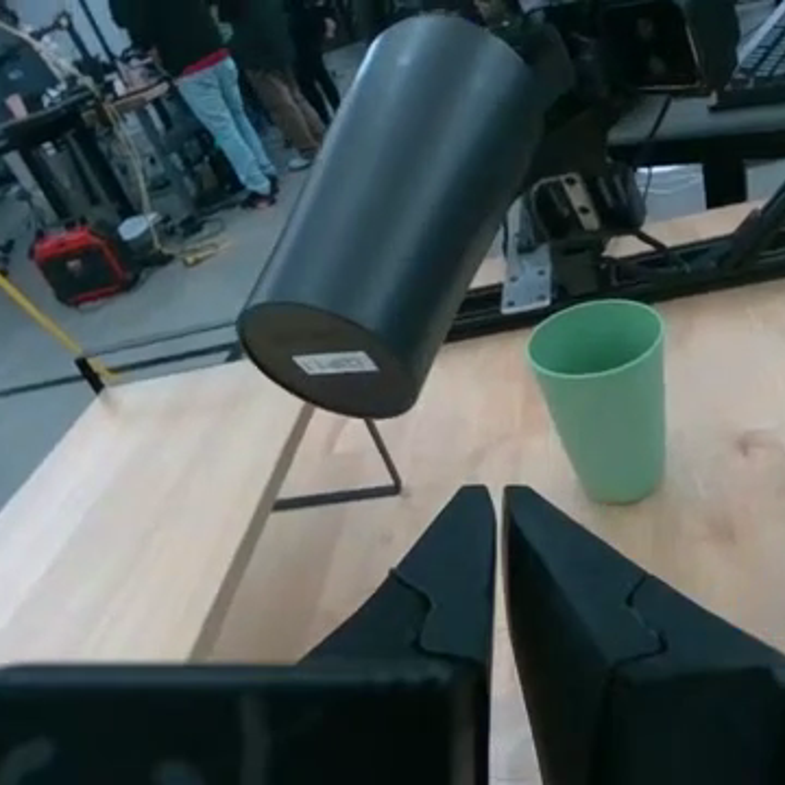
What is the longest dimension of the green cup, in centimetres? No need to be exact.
14 cm
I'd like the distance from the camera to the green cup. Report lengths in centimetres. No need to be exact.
48 cm
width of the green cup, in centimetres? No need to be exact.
7 cm
